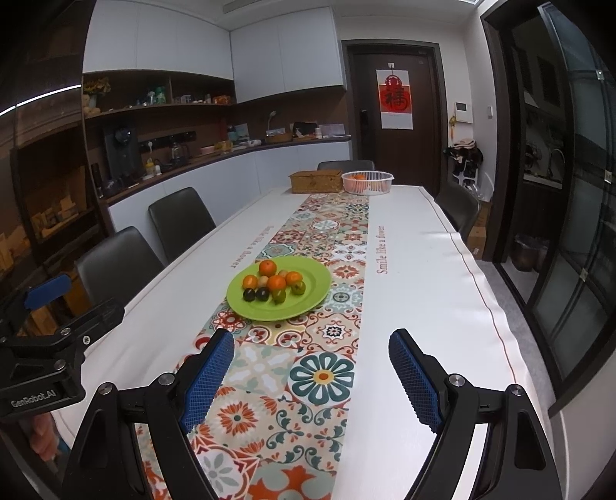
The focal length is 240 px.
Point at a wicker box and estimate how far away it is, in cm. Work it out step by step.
Pixel: (307, 181)
Endpoints: (291, 182), (342, 180)
Size in the image = sqrt((342 - 291)**2 + (182 - 180)**2) = 51 px
Actual size ~ 25.8 cm
Depth = focal length * actual size / size in the image = 240 * 25.8 / 51 = 121.4 cm
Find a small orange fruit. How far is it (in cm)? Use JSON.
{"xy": [268, 266], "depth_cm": 52.1}
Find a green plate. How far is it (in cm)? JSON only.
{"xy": [317, 278], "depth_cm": 49.6}
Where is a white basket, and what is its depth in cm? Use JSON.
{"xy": [377, 183], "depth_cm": 100.7}
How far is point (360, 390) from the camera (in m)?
0.282
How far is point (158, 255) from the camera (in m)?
1.087
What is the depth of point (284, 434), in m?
0.237
